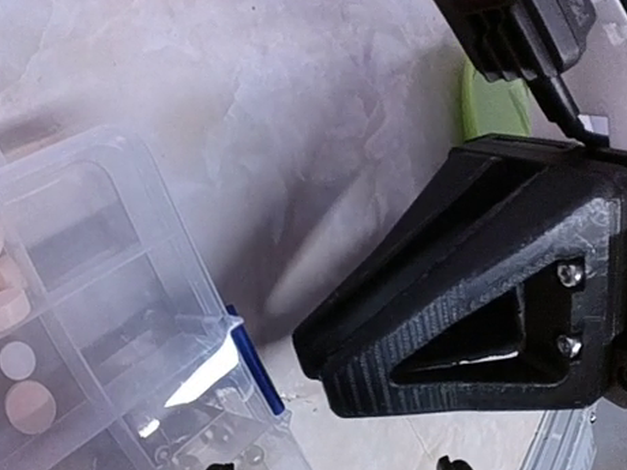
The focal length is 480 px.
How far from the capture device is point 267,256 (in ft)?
0.459

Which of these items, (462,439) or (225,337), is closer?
(225,337)

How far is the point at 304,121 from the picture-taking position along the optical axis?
0.515 ft

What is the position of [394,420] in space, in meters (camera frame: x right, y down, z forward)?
(0.030, 0.070, 0.171)

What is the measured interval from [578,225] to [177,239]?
0.320ft

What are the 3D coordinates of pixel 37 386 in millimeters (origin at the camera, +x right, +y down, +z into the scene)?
(-61, 33, 91)

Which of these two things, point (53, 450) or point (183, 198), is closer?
point (53, 450)

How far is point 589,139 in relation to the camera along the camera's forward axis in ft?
0.402

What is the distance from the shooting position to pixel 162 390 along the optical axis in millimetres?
112

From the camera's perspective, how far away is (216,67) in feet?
0.442

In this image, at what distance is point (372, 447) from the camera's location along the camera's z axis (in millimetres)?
161

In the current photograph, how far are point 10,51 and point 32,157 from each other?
0.027 m

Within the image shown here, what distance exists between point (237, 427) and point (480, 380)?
0.218ft

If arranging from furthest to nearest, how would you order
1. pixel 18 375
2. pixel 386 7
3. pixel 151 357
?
pixel 386 7 → pixel 151 357 → pixel 18 375

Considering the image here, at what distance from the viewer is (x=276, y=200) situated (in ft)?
0.474

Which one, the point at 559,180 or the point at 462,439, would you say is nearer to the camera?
the point at 559,180

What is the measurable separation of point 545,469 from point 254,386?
250mm

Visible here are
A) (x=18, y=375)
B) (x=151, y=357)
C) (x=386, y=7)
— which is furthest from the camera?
(x=386, y=7)

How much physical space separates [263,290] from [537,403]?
84 millimetres

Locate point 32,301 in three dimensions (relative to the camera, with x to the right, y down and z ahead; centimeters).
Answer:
(-6.2, 1.4, 9.3)

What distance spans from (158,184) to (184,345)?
0.041 meters

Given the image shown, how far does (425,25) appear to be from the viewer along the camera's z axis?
0.736 ft

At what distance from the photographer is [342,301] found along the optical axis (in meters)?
0.115
